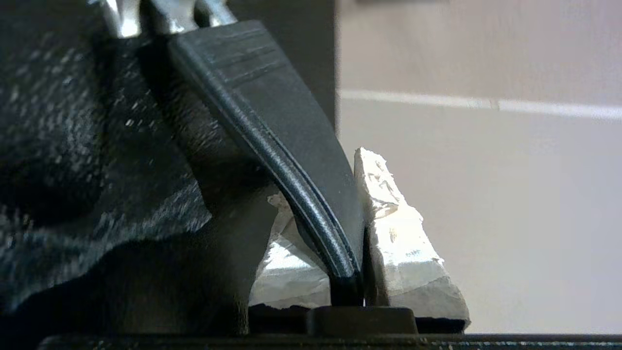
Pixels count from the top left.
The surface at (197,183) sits 11.1 cm from the camera.
